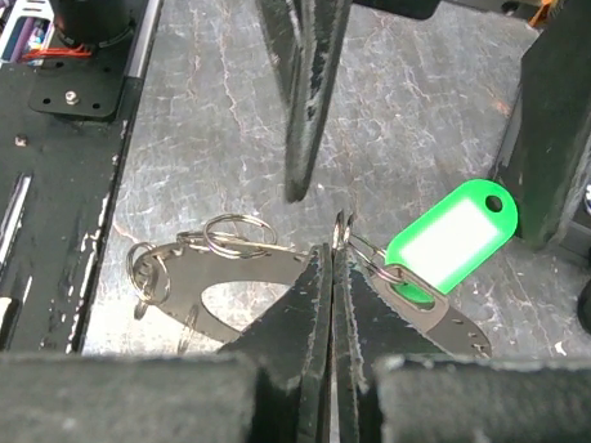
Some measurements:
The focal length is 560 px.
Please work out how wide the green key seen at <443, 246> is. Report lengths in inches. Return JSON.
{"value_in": 0.9}
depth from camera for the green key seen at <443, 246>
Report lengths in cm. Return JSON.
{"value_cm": 16.6}
